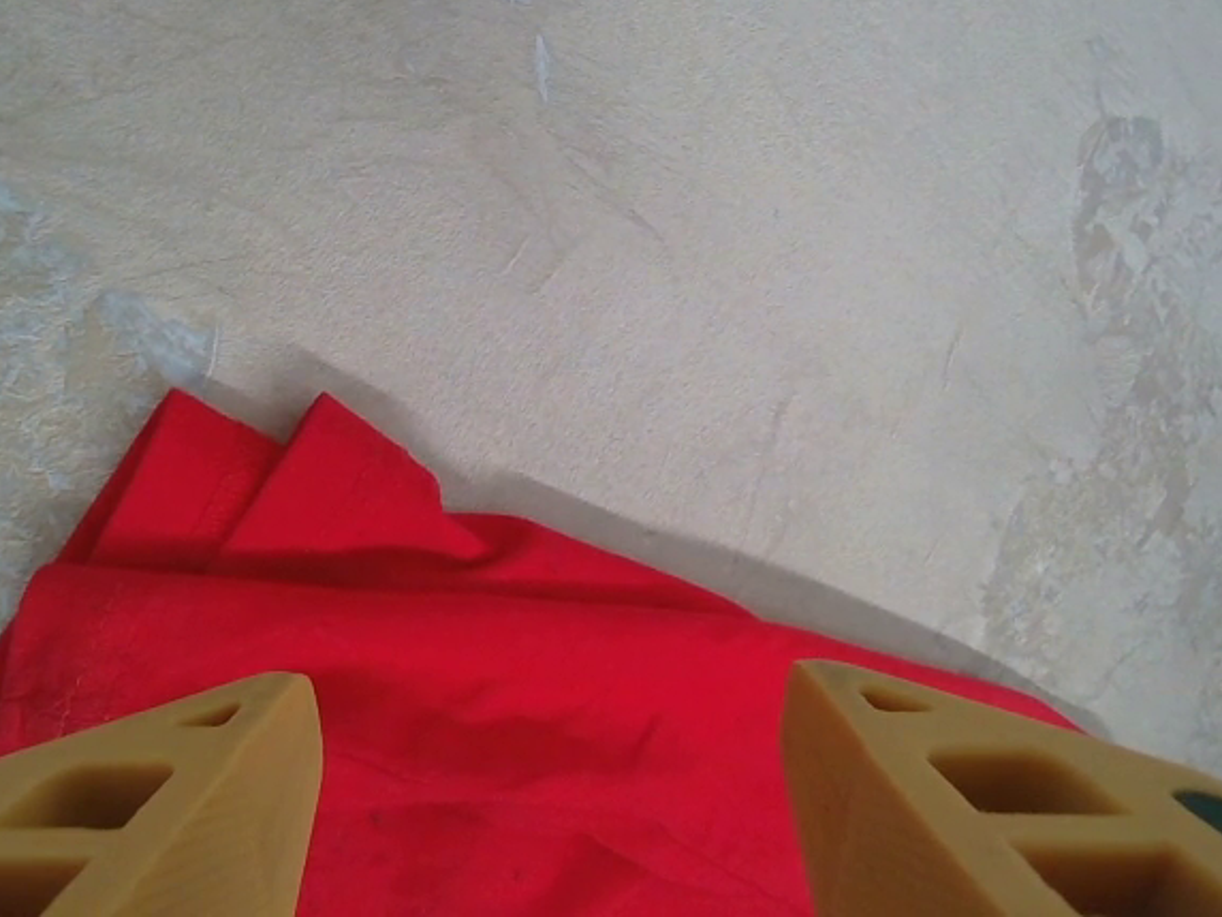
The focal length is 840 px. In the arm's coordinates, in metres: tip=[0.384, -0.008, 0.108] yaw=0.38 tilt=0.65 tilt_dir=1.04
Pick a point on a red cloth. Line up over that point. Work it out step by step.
Red cloth: at (552, 712)
Going straight down, the gripper lands at: (340, 552)
Error right in the image ~ 0.048 m
Error up in the image ~ -0.043 m
Image right, in the arm's axes = (cos(yaw), sin(yaw)) = (cos(0.38), sin(0.38)) = (0.929, 0.371)
Image up, in the arm's axes = (-sin(yaw), cos(yaw)) = (-0.371, 0.929)
Move = error right * image right + error up * image up = 0.048 * (0.929, 0.371) + (-0.043) * (-0.371, 0.929) = (0.061, -0.022) m
Target = tip + move = (0.384, -0.008) + (0.061, -0.022) = (0.445, -0.030) m
Length of the move = sqrt(0.061**2 + (-0.022)**2) = 0.065 m
Lined up already (within 0.02 m)? 0.065 >= 0.02, so no
